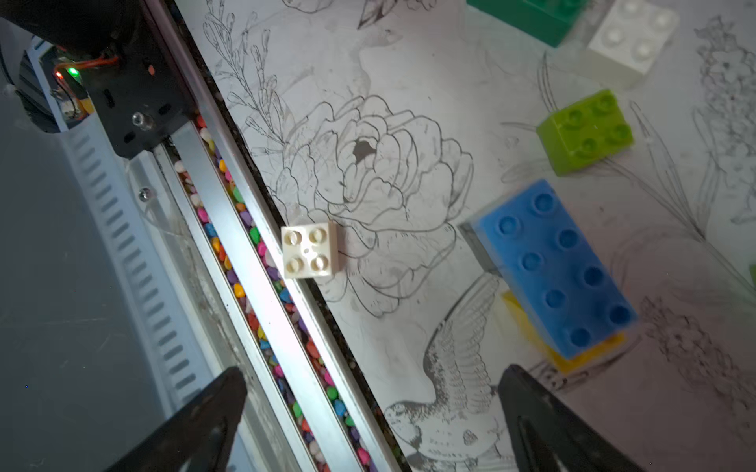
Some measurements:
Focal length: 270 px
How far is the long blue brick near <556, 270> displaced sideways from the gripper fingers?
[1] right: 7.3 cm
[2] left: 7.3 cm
1
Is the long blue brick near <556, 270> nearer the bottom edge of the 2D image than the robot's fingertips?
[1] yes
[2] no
2
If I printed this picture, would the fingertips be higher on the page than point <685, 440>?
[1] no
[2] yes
2
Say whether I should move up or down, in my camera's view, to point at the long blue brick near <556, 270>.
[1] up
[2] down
1
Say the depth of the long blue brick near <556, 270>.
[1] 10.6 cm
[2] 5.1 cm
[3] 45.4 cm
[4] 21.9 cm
1
